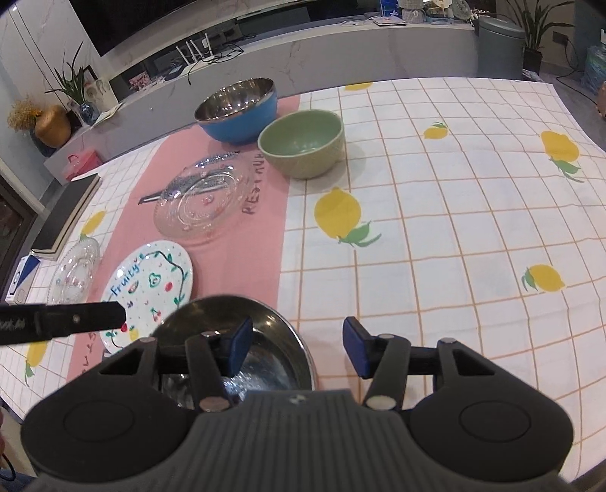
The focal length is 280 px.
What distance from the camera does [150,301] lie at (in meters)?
0.281

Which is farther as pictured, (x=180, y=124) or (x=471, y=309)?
(x=180, y=124)

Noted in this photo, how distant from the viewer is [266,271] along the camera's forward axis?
0.271 meters

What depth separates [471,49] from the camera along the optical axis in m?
0.957

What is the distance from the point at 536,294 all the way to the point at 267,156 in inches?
11.83

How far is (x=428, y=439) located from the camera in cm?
4.4

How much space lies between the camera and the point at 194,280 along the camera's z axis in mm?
289

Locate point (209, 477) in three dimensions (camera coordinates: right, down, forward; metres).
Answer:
(-0.015, 0.037, 0.035)

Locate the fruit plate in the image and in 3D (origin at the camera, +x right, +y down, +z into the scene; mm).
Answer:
[152,284], at (-167, 33, 294)

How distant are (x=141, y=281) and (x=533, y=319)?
1.334 feet

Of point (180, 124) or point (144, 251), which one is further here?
point (180, 124)

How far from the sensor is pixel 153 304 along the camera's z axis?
278mm

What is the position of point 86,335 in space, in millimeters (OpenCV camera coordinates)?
(-281, 105, 287)

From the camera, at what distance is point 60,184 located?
1.791 metres

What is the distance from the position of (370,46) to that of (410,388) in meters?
1.451

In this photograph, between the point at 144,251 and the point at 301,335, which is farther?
the point at 144,251

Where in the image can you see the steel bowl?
(265, 356)

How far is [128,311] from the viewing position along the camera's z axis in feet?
0.924

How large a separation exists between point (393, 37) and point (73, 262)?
150.0cm
